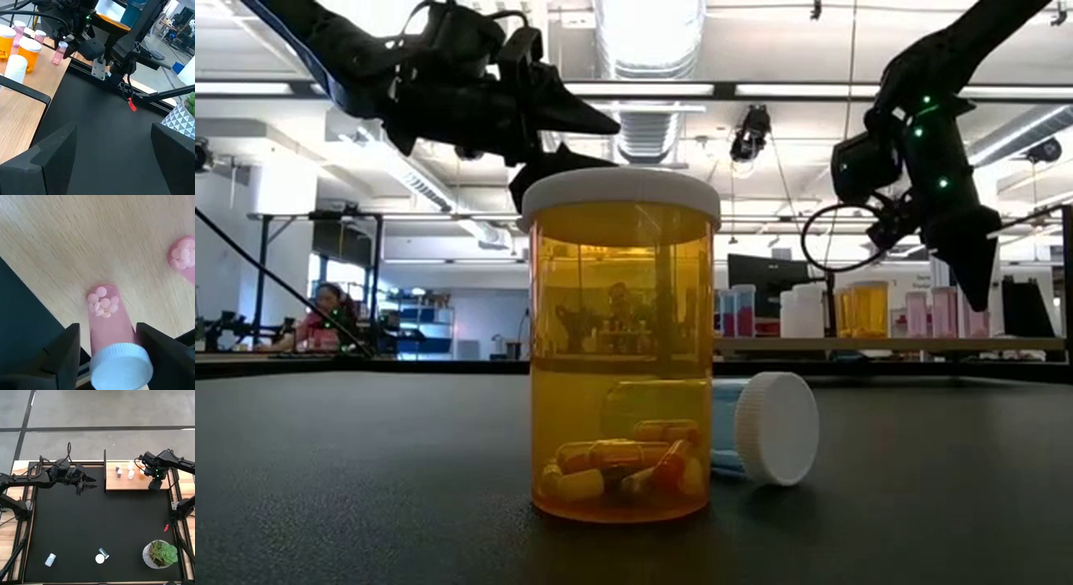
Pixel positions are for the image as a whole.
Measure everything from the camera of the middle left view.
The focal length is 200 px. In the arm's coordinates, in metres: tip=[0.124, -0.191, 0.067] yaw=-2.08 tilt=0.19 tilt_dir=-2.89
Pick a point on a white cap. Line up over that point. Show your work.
White cap: pixel (113, 346)
Where the gripper would land: (113, 334)
Offset right in the image ≈ -0.007 m
Offset up in the image ≈ 0.016 m, ignoring height (the point only appears below the landing spot because of the viewpoint)
Image right, in the arm's axes = (cos(yaw), sin(yaw)) = (cos(-2.08), sin(-2.08)) = (-0.487, -0.873)
Image up, in the arm's axes = (-sin(yaw), cos(yaw)) = (0.873, -0.487)
Move = offset right × image right + offset up × image up = -0.007 × (-0.487, -0.873) + 0.016 × (0.873, -0.487) = (0.017, -0.002) m
Goal = tip + move = (0.124, -0.191) + (0.017, -0.002) = (0.141, -0.193) m
Length of the move = √(0.017² + (-0.002)²) = 0.017 m
Lined up already (within 0.02 m)? 0.017 < 0.02, so yes
